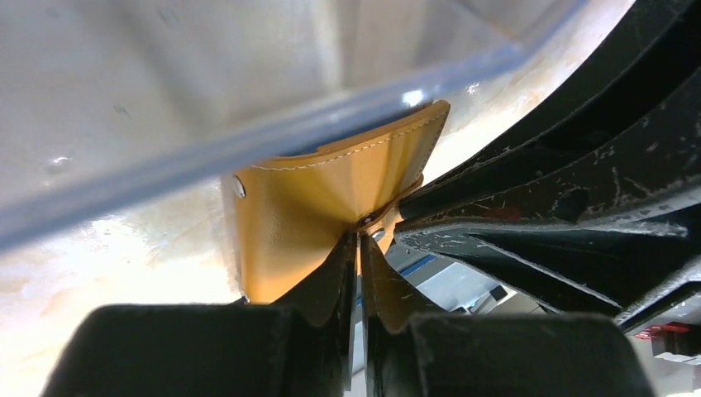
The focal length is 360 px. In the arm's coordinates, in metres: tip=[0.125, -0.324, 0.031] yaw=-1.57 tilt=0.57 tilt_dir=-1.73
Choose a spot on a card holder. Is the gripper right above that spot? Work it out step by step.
Card holder: at (314, 216)
Going straight down, the gripper lands at: (332, 211)
Gap right in the picture ≈ -0.014 m
Gap up in the picture ≈ 0.028 m
Picture right, in the arm's axes = (cos(yaw), sin(yaw)) = (cos(-1.57), sin(-1.57)) = (0.001, -1.000)
Picture up, in the arm's axes = (-sin(yaw), cos(yaw)) = (1.000, 0.001)
Move = gap right · picture right + gap up · picture up = -0.014 · (0.001, -1.000) + 0.028 · (1.000, 0.001) = (0.028, 0.014) m
New position = tip + move = (0.125, -0.324) + (0.028, 0.014) = (0.153, -0.310) m
Length of the move = √(0.028² + 0.014²) = 0.031 m
Lined up (within 0.02 m)? 0.031 ≥ 0.02, so no
